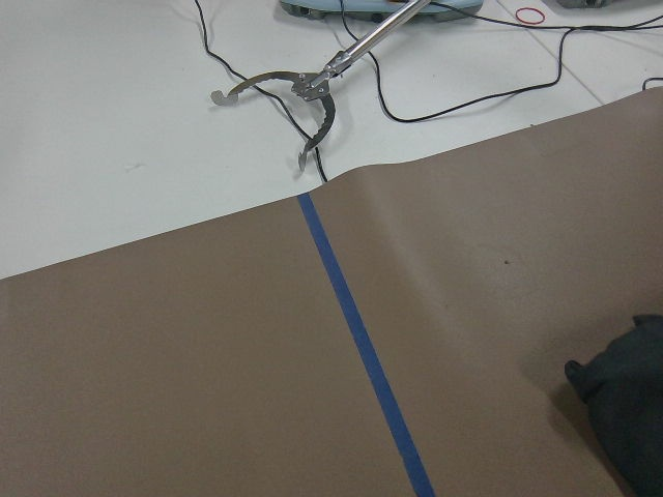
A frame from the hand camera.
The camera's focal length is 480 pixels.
Estimate how far from the lens point 624,86 is.
[a] 31 centimeters
[b] 61 centimeters
-> b
Estimate how far from the lens point 583,129 is.
[a] 21 centimeters
[b] 42 centimeters
-> b
Estimate how far from the lens point 632,351 is.
[a] 29 centimeters
[b] 19 centimeters
[c] 44 centimeters
-> a
Estimate how far from the lens point 516,142 is.
[a] 41 centimeters
[b] 73 centimeters
-> a
Estimate how far from the lens point 277,301 is.
[a] 52 centimeters
[b] 22 centimeters
[c] 15 centimeters
[d] 34 centimeters
-> d
Estimate how far from the lens point 123,158 is.
[a] 57 centimeters
[b] 116 centimeters
[c] 13 centimeters
[d] 27 centimeters
-> a
What's the depth to point 567,31?
[a] 108 centimeters
[b] 68 centimeters
-> b
